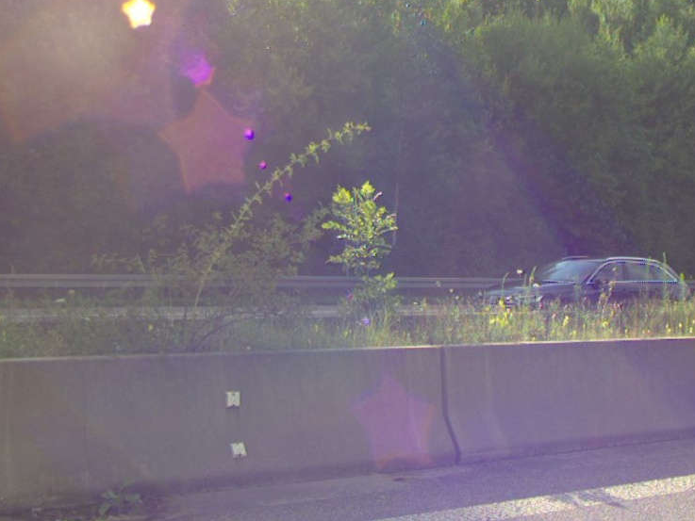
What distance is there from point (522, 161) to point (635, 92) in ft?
21.8

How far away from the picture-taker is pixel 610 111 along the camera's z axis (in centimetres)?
3770

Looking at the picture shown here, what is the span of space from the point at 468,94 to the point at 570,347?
25.4 m

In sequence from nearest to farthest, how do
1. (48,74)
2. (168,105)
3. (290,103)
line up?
(48,74) < (168,105) < (290,103)

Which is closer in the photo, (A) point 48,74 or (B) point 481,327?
(B) point 481,327

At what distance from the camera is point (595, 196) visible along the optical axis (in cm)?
3561

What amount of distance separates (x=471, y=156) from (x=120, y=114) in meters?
12.4

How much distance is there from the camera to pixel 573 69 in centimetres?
3732

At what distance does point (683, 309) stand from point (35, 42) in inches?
773

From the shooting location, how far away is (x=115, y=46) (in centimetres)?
2592

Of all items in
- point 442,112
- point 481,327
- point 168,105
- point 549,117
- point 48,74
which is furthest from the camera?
point 549,117

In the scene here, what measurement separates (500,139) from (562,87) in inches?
154

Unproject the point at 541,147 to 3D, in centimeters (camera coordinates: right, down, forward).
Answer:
(807, -452, 3874)

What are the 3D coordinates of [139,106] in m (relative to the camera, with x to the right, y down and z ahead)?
(-6.01, -4.26, 26.57)

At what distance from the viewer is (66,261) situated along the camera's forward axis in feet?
88.2

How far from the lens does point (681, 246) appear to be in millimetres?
39961

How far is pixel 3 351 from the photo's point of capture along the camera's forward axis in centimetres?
578

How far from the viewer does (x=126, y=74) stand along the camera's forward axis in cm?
2608

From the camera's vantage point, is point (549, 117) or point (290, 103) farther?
point (549, 117)

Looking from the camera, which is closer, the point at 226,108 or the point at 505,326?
the point at 505,326

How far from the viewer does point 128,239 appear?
29039 mm

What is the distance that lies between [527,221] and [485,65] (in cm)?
579

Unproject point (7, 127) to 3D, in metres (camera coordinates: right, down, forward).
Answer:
(-9.50, -3.56, 25.69)
